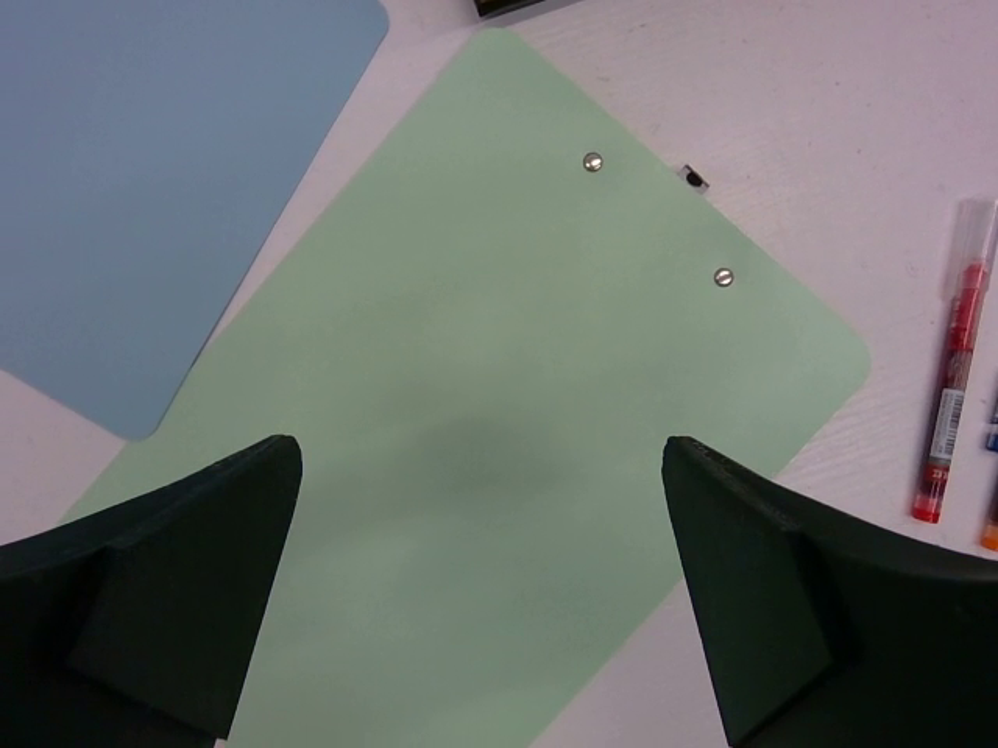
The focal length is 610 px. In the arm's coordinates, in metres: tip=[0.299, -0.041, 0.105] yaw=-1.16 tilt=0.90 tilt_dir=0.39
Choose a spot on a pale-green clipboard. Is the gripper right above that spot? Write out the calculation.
Pale-green clipboard: pixel (487, 338)
Where the gripper would land: (486, 425)
Offset right in the image ~ 0.001 m
Offset up in the image ~ 0.037 m
Image right, in the arm's axes = (cos(yaw), sin(yaw)) = (cos(-1.16), sin(-1.16)) = (0.399, -0.917)
Image up, in the arm's axes = (-sin(yaw), cos(yaw)) = (0.917, 0.399)
Move = offset right * image right + offset up * image up = 0.001 * (0.399, -0.917) + 0.037 * (0.917, 0.399) = (0.034, 0.014) m
New position = tip + move = (0.299, -0.041) + (0.034, 0.014) = (0.333, -0.027) m
Length of the move = sqrt(0.034**2 + 0.014**2) = 0.037 m
Lined up (within 0.02 m)? 0.037 >= 0.02, so no
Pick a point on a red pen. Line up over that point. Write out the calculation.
Red pen: pixel (975, 225)
Where the gripper would land: (486, 425)
Offset right in the image ~ 0.215 m
Offset up in the image ~ 0.085 m
Image right, in the arm's axes = (cos(yaw), sin(yaw)) = (cos(-1.16), sin(-1.16)) = (0.399, -0.917)
Image up, in the arm's axes = (-sin(yaw), cos(yaw)) = (0.917, 0.399)
Move = offset right * image right + offset up * image up = 0.215 * (0.399, -0.917) + 0.085 * (0.917, 0.399) = (0.164, -0.163) m
New position = tip + move = (0.299, -0.041) + (0.164, -0.163) = (0.463, -0.204) m
Length of the move = sqrt(0.164**2 + (-0.163)**2) = 0.231 m
Lined up to begin with (within 0.02 m)? 0.231 >= 0.02, so no
